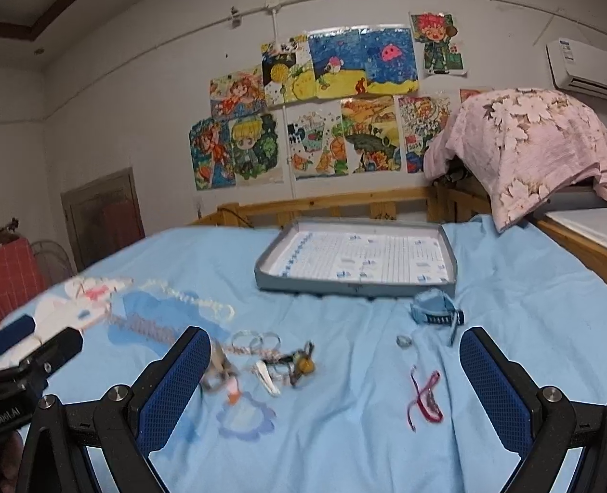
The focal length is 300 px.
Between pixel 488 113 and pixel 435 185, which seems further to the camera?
pixel 435 185

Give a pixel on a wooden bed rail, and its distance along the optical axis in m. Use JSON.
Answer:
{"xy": [353, 202], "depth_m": 1.358}

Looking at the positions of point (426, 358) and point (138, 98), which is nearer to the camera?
point (426, 358)

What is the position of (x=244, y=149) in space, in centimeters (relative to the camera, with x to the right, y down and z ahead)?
(-30.5, -48.6, 143.4)

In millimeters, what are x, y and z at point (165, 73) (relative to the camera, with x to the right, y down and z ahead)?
(-824, -988, 1384)

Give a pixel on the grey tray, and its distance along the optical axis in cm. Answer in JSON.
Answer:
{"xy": [353, 288], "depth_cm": 47.3}

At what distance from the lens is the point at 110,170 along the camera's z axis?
1.635m

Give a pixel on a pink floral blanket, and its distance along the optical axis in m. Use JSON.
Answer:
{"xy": [537, 146], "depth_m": 0.495}

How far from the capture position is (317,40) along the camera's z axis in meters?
1.200

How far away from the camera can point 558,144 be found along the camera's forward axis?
47.9 centimetres

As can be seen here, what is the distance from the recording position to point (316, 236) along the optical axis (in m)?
0.689

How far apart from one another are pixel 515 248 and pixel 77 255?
2.714 metres

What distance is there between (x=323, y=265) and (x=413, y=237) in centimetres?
22.6

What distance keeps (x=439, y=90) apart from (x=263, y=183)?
3.222ft

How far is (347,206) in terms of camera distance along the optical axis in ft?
4.539

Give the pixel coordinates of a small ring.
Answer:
[404, 341]

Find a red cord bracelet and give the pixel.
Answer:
(424, 395)

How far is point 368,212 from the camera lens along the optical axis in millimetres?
1371

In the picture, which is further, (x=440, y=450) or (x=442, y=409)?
(x=442, y=409)

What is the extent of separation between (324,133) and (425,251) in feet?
3.100

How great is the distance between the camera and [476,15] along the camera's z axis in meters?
0.980

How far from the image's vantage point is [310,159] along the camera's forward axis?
1389mm
